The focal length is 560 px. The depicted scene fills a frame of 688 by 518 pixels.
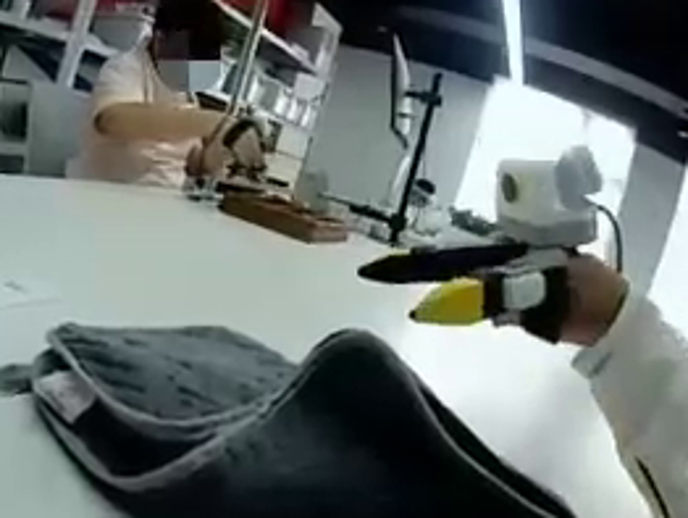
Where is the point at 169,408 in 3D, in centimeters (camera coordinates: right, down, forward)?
(-8.7, 7.5, 26.2)

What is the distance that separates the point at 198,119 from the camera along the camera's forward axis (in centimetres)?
126.2

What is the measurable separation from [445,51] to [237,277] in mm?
5737

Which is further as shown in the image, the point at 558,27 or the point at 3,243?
the point at 558,27

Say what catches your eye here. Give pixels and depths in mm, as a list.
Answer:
- dark grey towel (368,506): 231 mm
- person (145,111): 1258 mm
- wooden board (284,216): 1330 mm

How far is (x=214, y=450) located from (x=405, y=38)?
20.172 ft

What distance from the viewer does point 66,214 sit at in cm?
76.5

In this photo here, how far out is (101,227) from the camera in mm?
753

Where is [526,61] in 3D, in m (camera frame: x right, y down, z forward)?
(2.068, -2.137, 5.541)

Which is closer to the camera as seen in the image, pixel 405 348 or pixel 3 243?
pixel 3 243

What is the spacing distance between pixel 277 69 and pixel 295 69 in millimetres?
177

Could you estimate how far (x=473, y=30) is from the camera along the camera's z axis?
17.330ft

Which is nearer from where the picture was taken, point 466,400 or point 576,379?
point 466,400

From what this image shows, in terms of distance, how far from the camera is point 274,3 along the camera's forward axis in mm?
4946

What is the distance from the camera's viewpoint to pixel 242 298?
616 mm

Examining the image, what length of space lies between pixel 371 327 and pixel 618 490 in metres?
0.363

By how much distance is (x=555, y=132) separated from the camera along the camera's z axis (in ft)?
18.272

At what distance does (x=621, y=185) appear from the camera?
5.406m
